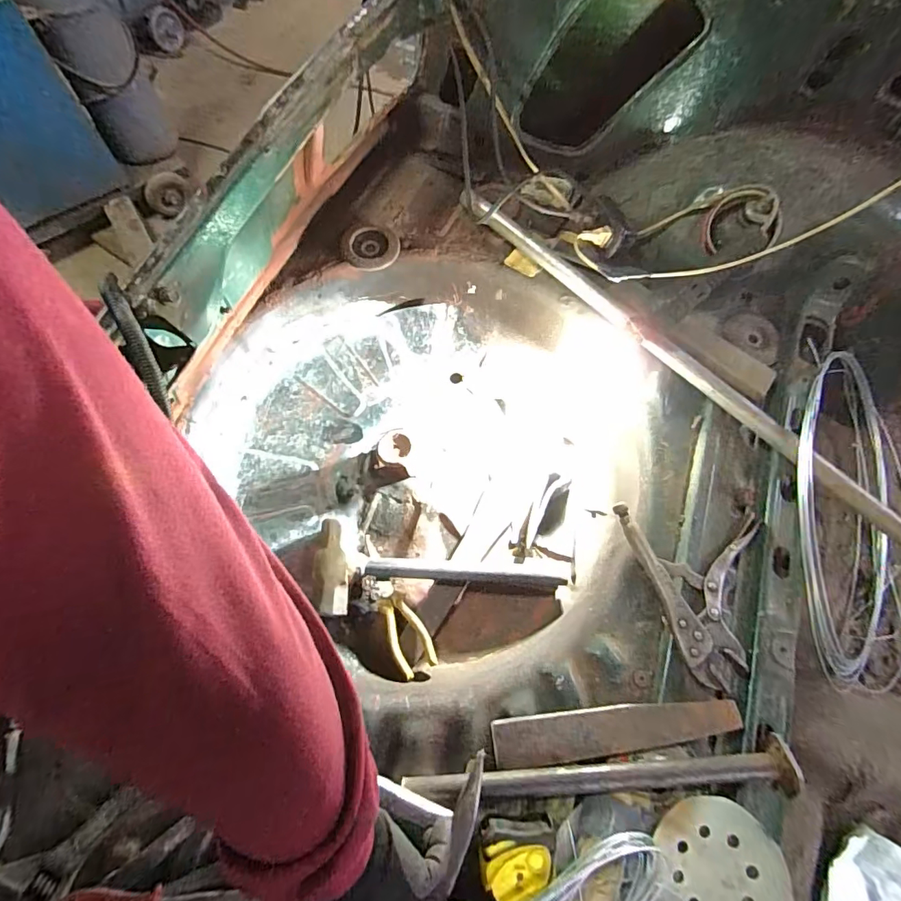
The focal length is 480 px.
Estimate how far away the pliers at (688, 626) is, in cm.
54.4
